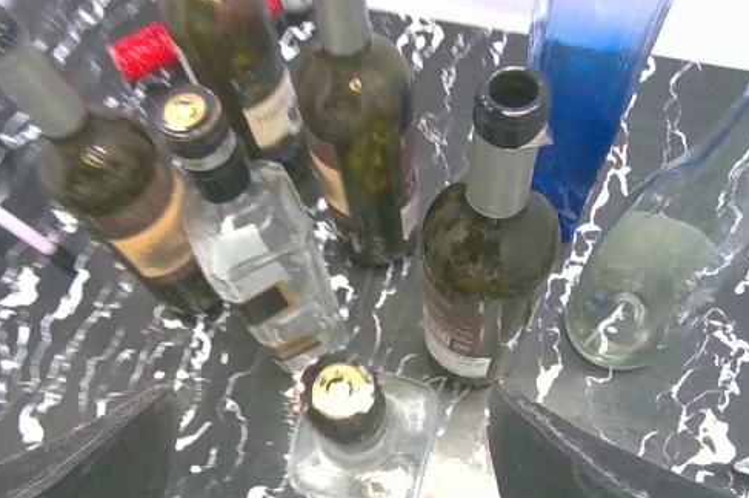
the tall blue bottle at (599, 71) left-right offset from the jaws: right by 0.15 m
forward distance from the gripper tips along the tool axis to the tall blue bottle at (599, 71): 0.24 m
